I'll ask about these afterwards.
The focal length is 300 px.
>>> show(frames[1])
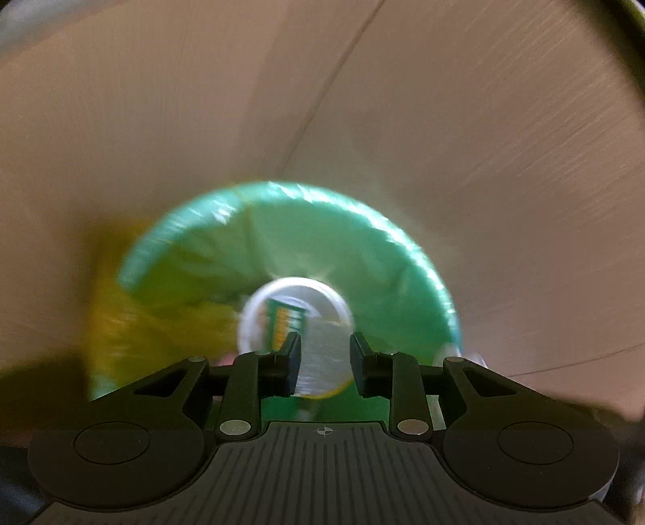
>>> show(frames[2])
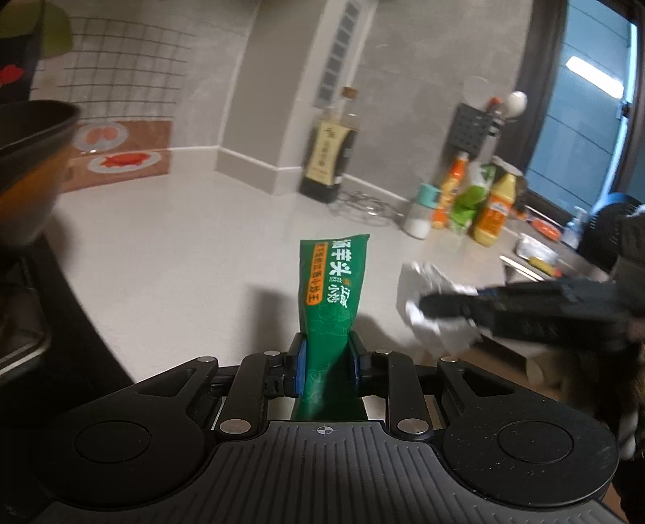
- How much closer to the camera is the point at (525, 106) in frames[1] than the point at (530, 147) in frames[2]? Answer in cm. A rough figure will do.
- 77 cm
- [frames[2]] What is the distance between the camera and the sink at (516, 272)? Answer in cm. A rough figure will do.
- Roughly 80 cm
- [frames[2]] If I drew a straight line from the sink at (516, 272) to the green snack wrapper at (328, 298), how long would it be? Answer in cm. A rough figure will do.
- Roughly 88 cm
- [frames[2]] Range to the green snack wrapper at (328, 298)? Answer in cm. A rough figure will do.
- Roughly 14 cm
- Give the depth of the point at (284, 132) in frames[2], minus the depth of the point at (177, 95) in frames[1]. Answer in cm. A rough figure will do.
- 44 cm
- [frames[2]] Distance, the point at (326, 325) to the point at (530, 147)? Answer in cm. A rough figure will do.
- Roughly 122 cm
